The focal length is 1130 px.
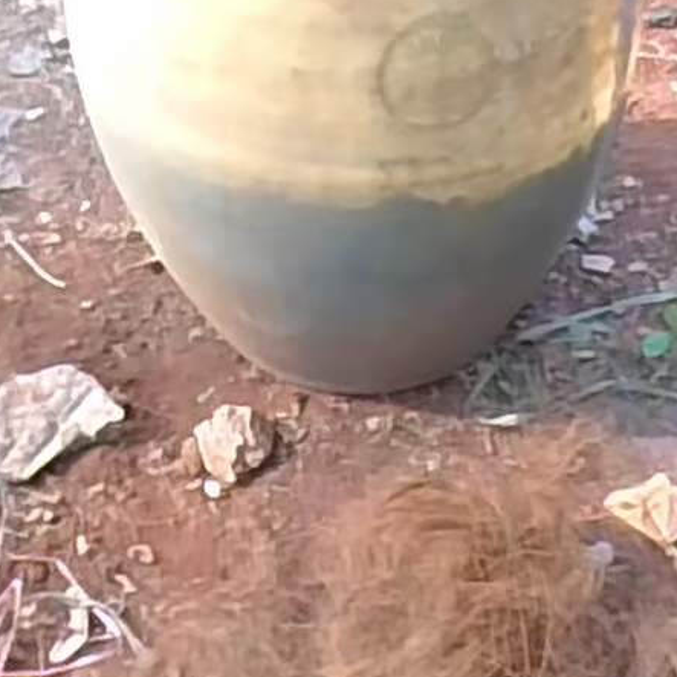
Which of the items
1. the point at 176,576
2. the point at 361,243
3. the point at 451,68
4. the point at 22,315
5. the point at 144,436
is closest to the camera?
the point at 451,68

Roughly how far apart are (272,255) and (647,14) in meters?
0.92

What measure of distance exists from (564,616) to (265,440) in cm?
34.3

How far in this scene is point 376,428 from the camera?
3.302ft

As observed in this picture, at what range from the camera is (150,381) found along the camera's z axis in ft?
3.54

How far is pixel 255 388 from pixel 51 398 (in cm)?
18.4

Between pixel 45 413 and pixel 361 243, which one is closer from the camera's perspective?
pixel 361 243

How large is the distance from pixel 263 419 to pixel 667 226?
0.50 m

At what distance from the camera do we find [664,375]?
1.04m

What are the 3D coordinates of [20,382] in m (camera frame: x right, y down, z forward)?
(-0.282, 0.039, 1.008)

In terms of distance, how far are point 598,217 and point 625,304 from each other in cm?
14.5

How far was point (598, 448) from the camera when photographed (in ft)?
3.20

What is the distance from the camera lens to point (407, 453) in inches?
38.82

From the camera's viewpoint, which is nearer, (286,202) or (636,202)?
(286,202)

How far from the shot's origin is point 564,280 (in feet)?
3.73

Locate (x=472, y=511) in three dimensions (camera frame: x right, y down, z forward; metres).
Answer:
(0.093, 0.119, 0.785)

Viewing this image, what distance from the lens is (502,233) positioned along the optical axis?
33.99 inches

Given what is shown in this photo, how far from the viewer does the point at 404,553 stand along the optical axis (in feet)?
2.50

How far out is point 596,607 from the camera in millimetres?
775

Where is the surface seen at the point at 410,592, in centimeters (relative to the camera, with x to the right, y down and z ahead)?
(4.6, 16.3, 73.7)

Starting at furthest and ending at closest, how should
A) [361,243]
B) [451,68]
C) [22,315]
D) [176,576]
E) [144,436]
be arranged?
[22,315] → [144,436] → [176,576] → [361,243] → [451,68]

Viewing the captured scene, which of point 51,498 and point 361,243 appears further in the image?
point 51,498

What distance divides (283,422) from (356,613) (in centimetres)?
29.2
